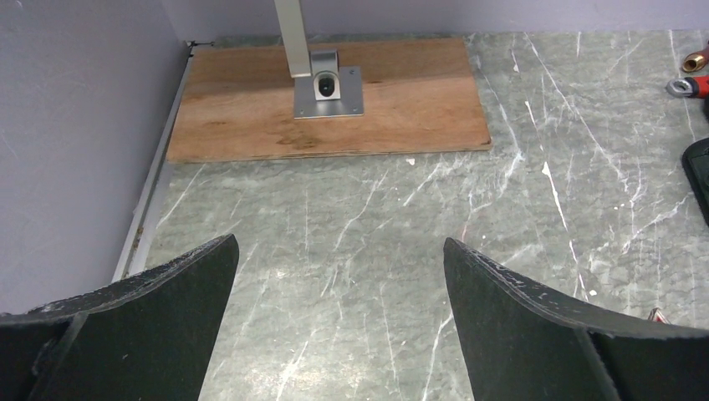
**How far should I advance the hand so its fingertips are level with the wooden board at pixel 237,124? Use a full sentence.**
Along the gripper's pointing direction, the wooden board at pixel 237,124 lies ahead of the fingertips by 0.325 meters.

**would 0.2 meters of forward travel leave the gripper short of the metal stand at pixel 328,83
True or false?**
true

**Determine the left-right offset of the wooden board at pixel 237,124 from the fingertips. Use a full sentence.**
Centering the tool tip on the wooden board at pixel 237,124 calls for a sideways translation of 0.161 meters to the left.

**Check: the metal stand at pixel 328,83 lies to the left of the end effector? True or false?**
true

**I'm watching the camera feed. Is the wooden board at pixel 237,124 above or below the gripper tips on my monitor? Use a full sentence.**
The wooden board at pixel 237,124 appears above the gripper tips in the picture.

